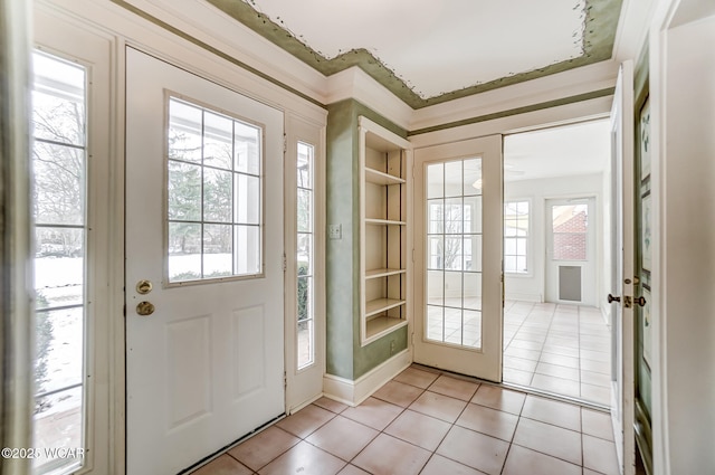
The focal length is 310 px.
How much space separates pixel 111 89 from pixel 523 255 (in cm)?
676

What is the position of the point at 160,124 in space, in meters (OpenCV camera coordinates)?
(-0.97, -0.56, 1.55)

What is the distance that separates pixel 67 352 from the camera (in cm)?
129

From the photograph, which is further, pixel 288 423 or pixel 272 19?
pixel 288 423

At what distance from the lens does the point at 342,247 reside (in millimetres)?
2463

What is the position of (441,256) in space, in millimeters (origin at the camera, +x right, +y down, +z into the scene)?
(815, 184, 3035)

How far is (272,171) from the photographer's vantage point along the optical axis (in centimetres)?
211

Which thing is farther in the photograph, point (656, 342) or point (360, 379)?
point (360, 379)

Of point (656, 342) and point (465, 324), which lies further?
point (465, 324)

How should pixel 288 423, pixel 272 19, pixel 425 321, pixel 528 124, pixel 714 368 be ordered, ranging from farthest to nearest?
1. pixel 425 321
2. pixel 528 124
3. pixel 288 423
4. pixel 272 19
5. pixel 714 368

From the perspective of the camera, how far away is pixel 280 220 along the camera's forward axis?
7.13ft

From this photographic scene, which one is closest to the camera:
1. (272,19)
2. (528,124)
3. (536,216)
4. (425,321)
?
(272,19)

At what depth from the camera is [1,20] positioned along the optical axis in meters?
0.59

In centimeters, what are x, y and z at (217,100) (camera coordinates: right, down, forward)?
(-81, -79, 180)

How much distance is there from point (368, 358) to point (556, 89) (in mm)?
2585

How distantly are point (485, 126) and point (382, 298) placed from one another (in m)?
1.87

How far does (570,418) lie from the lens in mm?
2230

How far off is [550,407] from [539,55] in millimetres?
2548

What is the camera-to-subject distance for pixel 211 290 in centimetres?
178

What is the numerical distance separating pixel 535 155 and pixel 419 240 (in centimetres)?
282

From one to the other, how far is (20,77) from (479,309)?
9.70 ft

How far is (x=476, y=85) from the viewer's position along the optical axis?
8.46ft

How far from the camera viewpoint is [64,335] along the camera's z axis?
4.19 ft
